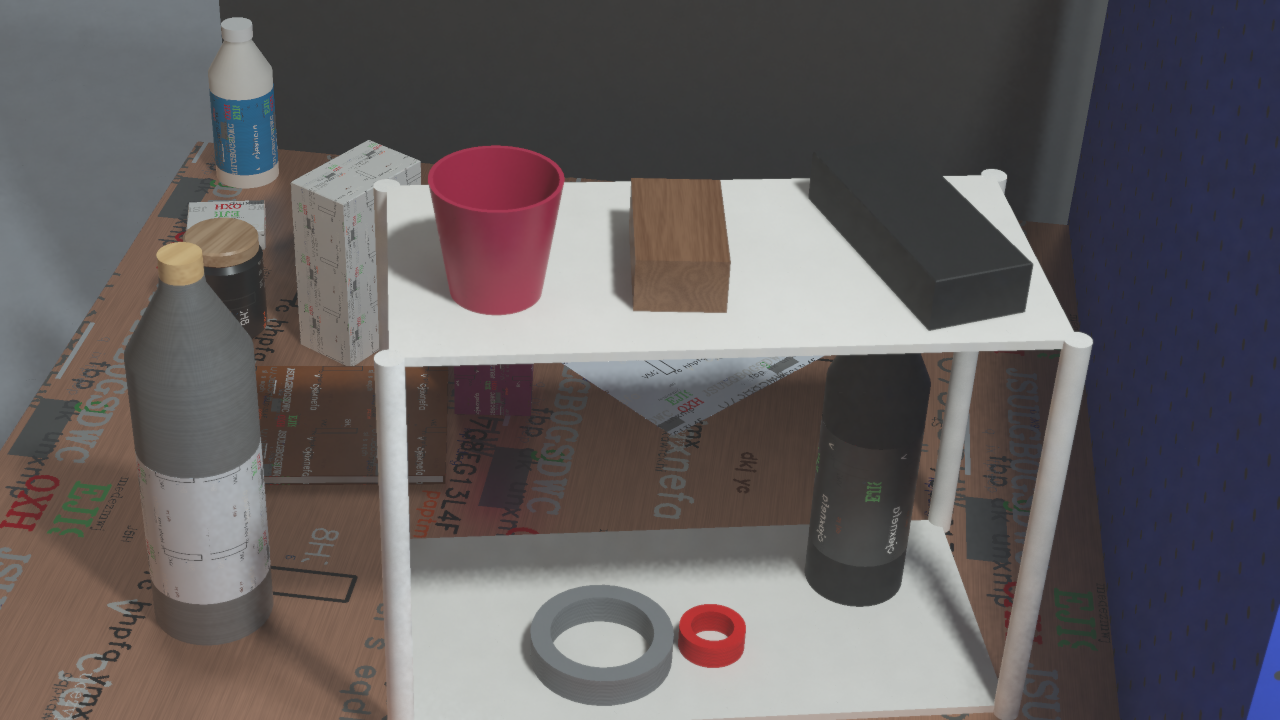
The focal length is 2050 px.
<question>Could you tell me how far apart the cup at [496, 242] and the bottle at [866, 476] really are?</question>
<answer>The 3D distance between the cup at [496, 242] and the bottle at [866, 476] comes to 0.38m.</answer>
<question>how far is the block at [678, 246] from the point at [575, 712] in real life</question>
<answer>The distance of the point at [575, 712] from the block at [678, 246] is about 0.36m.</answer>
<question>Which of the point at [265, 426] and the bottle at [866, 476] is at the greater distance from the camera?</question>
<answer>In terms of distance to the camera, between the point at [265, 426] and the bottle at [866, 476] the larger belongs to the point at [265, 426].</answer>
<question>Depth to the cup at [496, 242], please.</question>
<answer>Seen from the camera, the cup at [496, 242] lies at a depth of 1.26m.</answer>
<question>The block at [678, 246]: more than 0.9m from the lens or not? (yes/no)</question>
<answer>yes</answer>
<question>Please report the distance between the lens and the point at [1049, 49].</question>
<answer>The distance between the camera and the point at [1049, 49] comes out to 2.12m.</answer>
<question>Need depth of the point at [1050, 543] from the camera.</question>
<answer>In camera coordinates, the point at [1050, 543] has a depth of 1.39m.</answer>
